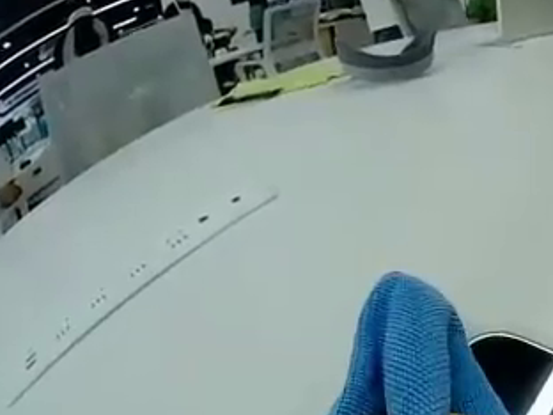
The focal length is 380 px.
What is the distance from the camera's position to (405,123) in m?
0.386

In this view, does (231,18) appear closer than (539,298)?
No

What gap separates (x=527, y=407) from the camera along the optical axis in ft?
0.320

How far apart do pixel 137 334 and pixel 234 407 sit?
101 millimetres

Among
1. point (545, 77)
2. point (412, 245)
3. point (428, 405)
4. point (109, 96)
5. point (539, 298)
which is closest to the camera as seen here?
point (428, 405)

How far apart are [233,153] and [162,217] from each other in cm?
13.5

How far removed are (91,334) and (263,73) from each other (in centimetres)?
240.1

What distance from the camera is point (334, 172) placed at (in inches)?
12.69

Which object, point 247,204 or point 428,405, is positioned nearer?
point 428,405

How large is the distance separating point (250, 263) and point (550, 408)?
0.636 feet

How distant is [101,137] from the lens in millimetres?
849

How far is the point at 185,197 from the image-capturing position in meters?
0.389

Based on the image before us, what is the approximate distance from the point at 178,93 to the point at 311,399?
89.7cm

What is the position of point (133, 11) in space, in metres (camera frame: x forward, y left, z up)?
(5.542, 2.759, 3.324)

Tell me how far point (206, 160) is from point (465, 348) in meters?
0.408

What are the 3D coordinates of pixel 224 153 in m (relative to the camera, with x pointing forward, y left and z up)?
(0.474, 0.069, 0.068)

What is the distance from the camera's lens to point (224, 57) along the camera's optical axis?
114.68 inches

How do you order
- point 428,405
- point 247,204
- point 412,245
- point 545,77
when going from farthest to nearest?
point 545,77 → point 247,204 → point 412,245 → point 428,405

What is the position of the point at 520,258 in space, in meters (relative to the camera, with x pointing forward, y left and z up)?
(0.167, -0.128, -0.025)

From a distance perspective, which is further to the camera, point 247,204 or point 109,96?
point 109,96

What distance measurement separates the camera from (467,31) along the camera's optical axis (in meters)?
1.083

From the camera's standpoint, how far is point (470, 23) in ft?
4.282

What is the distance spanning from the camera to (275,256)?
0.797ft
